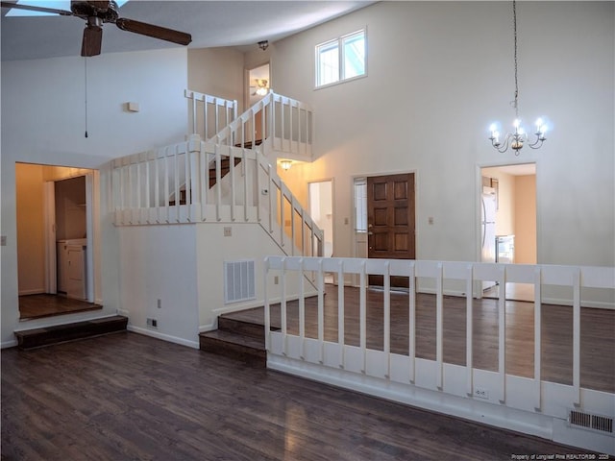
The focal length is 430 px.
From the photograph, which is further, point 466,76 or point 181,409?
point 466,76

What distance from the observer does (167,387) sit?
3.64 meters

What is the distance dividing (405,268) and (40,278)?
6.72 meters

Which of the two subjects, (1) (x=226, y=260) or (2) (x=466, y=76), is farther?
(2) (x=466, y=76)

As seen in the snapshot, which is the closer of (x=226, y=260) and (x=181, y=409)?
(x=181, y=409)

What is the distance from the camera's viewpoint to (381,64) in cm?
733

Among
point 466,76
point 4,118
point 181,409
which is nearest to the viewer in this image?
point 181,409

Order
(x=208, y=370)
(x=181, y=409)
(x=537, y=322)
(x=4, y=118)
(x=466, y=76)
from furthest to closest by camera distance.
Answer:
1. (x=466, y=76)
2. (x=4, y=118)
3. (x=208, y=370)
4. (x=181, y=409)
5. (x=537, y=322)

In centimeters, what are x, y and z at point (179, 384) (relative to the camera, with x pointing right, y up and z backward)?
(-111, -134, -371)

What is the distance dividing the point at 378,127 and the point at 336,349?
15.9ft

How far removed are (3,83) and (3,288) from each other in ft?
7.94

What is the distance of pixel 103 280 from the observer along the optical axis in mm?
5965

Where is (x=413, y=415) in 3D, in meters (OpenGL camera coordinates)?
(0.74, -1.29, -2.99)

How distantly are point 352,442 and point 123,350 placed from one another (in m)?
3.24

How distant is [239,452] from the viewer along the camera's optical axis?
8.26 ft

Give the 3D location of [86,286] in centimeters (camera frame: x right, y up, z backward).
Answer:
(-328, -83, -632)

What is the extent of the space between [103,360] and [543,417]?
402cm

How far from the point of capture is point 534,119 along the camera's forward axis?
5.87 m

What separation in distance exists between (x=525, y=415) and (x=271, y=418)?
1.66 meters

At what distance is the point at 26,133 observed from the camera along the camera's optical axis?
17.1ft

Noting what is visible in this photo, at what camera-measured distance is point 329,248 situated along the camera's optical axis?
10375mm

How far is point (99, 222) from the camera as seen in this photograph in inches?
236

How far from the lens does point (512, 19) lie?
5.96m
